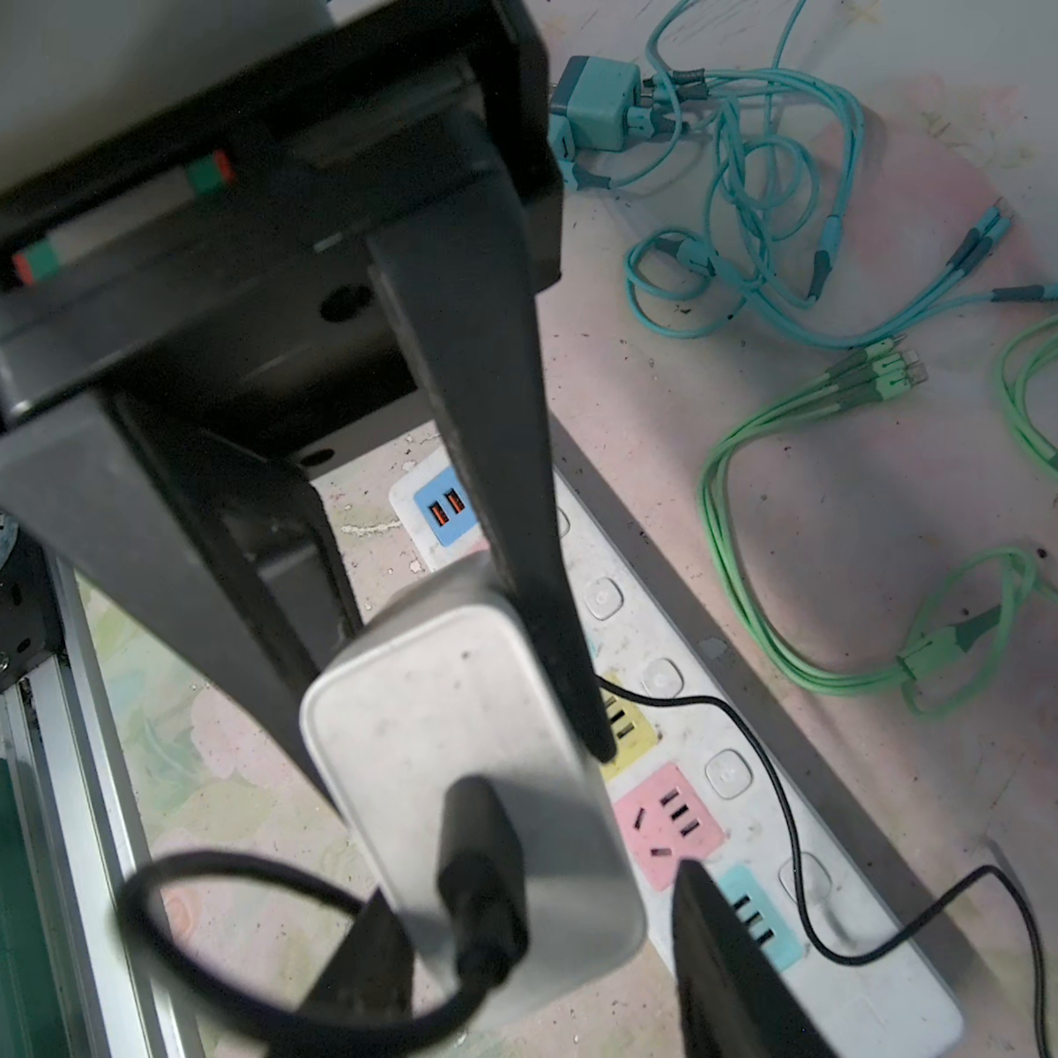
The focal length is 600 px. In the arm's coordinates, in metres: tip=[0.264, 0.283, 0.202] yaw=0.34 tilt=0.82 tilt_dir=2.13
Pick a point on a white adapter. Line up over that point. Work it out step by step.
White adapter: pixel (429, 707)
Going straight down, the gripper lands at: (529, 895)
Offset right in the image ≈ -0.006 m
Offset up in the image ≈ 0.024 m
Image right, in the arm's axes = (cos(yaw), sin(yaw)) = (cos(0.34), sin(0.34)) = (0.943, 0.333)
Image up, in the arm's axes = (-sin(yaw), cos(yaw)) = (-0.333, 0.943)
Move = offset right · image right + offset up · image up = -0.006 · (0.943, 0.333) + 0.024 · (-0.333, 0.943) = (-0.014, 0.021) m
Goal = tip + move = (0.264, 0.283) + (-0.014, 0.021) = (0.250, 0.304) m
Length of the move = √((-0.014)² + 0.021²) = 0.025 m
Lined up before the move (within 0.02 m)? 0.025 ≥ 0.02, so no
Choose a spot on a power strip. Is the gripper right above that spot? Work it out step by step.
Power strip: pixel (689, 787)
Going straight down, the gripper lands at: (529, 895)
Offset right in the image ≈ 0.028 m
Offset up in the image ≈ 0.011 m
Image right, in the arm's axes = (cos(yaw), sin(yaw)) = (cos(0.34), sin(0.34)) = (0.943, 0.333)
Image up, in the arm's axes = (-sin(yaw), cos(yaw)) = (-0.333, 0.943)
Move = offset right · image right + offset up · image up = 0.028 · (0.943, 0.333) + 0.011 · (-0.333, 0.943) = (0.023, 0.020) m
Goal = tip + move = (0.264, 0.283) + (0.023, 0.020) = (0.287, 0.303) m
Length of the move = √(0.023² + 0.020²) = 0.030 m
Lined up (within 0.02 m)? 0.030 ≥ 0.02, so no
